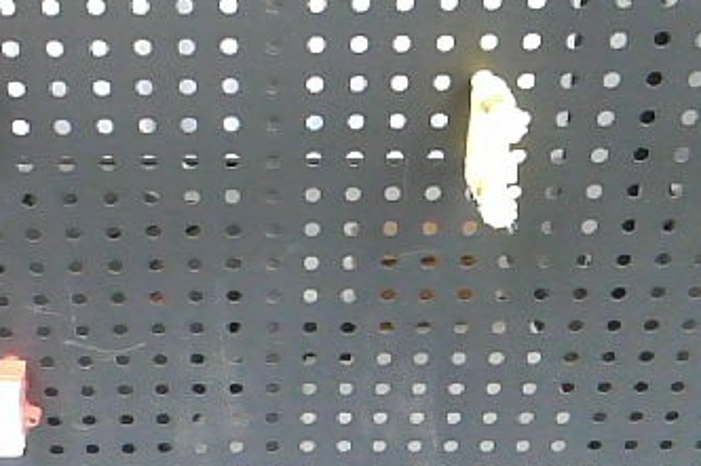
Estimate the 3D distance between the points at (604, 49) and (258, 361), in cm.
18.9
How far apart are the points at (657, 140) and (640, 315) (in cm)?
7.9
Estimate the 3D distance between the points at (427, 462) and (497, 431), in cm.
3.5
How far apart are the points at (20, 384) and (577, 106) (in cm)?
25.0
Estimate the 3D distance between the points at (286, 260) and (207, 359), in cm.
5.8
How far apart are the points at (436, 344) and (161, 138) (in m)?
0.147
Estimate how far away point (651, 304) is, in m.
0.434
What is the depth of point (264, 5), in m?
0.372
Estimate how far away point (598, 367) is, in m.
0.446
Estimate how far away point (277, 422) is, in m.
0.456
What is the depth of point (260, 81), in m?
0.386
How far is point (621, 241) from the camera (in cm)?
42.0
